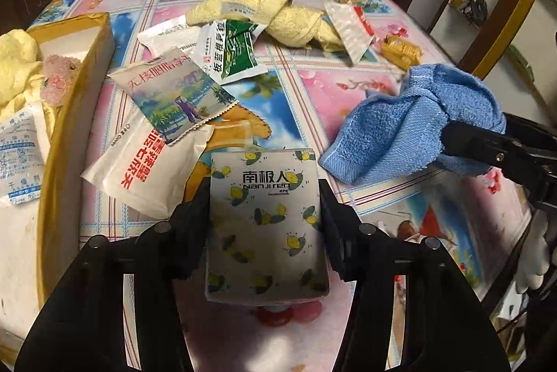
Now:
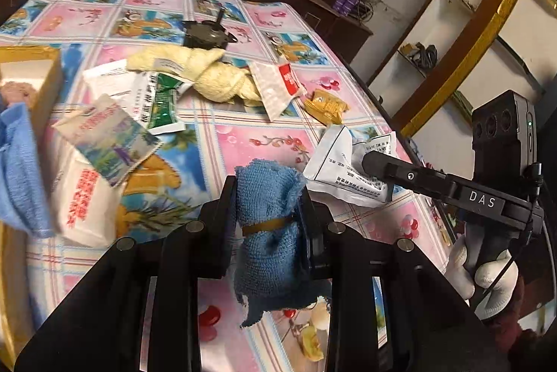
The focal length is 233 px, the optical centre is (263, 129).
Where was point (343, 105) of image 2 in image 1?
[419, 49]
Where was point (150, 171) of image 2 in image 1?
[233, 122]
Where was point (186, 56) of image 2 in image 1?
out of view
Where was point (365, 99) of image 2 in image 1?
[434, 46]
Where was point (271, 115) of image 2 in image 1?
[353, 57]
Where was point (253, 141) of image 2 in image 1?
[340, 85]
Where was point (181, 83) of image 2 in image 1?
[255, 26]
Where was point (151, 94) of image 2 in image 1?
[221, 42]
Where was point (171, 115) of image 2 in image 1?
[251, 57]
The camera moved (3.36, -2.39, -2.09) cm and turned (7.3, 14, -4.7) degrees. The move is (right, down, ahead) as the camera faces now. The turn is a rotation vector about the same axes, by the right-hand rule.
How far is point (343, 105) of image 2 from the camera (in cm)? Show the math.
Same point in image 1: (419, 49)
Lens distortion: too large to triangulate
Depth by eye ~ 33.5 cm
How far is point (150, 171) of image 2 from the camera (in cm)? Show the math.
Same point in image 1: (233, 122)
Lens distortion: too large to triangulate
Depth by eye ~ 18.1 cm
